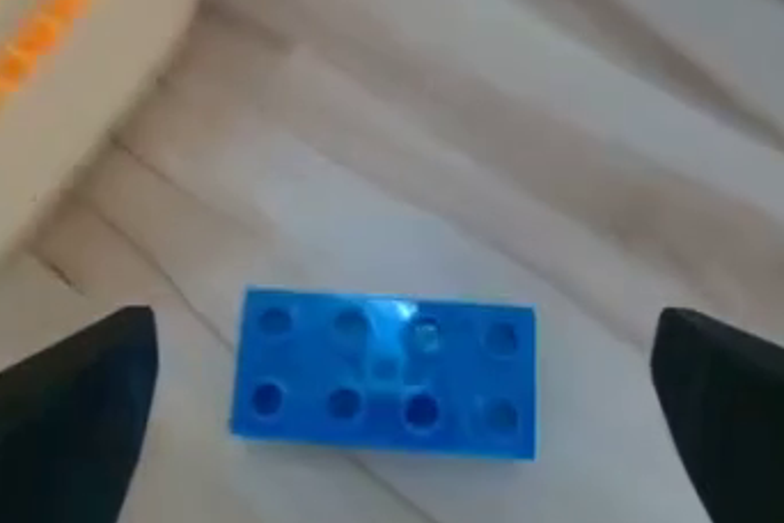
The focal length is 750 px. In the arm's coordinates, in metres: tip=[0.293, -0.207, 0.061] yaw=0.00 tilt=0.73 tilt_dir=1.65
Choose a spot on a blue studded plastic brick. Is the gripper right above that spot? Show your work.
Blue studded plastic brick: pixel (372, 372)
Where the gripper would land: (408, 388)
Gap right in the picture ~ -0.007 m
Gap up in the picture ~ 0.004 m
Picture right, in the arm's axes = (cos(yaw), sin(yaw)) = (cos(0.00), sin(0.00)) = (1.000, 0.000)
Picture up, in the arm's axes = (-sin(yaw), cos(yaw)) = (0.000, 1.000)
Move = gap right * picture right + gap up * picture up = -0.007 * (1.000, 0.000) + 0.004 * (0.000, 1.000) = (-0.007, 0.004) m
New position = tip + move = (0.293, -0.207) + (-0.007, 0.004) = (0.286, -0.203) m
Length of the move = sqrt((-0.007)**2 + 0.004**2) = 0.008 m
Lined up (within 0.02 m)? 0.008 < 0.02, so yes
